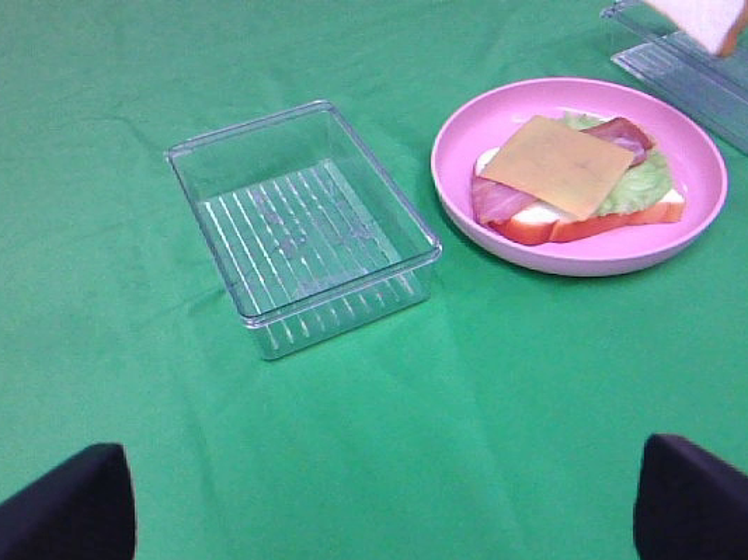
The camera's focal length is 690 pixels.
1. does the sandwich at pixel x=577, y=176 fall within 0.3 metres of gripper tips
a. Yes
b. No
b
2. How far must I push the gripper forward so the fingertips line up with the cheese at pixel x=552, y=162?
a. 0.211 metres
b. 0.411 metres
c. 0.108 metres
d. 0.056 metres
b
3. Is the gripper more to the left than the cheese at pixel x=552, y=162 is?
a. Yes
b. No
a
